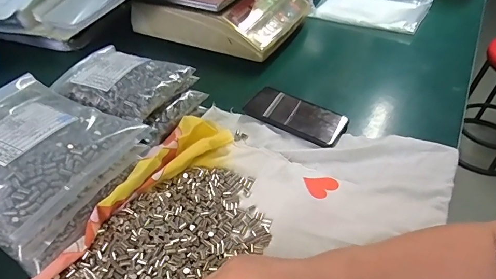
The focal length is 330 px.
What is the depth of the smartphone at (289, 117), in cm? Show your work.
Edge pixels: (251, 98), (341, 135)
Real size across the line of sight ≈ 15.9 cm
Size in pixels = √((341 - 251)² + (135 - 98)²) = 97 px
Distance from the camera = focal length · real size / size in pixels = 330 · 15.9 / 97 = 54.1 cm
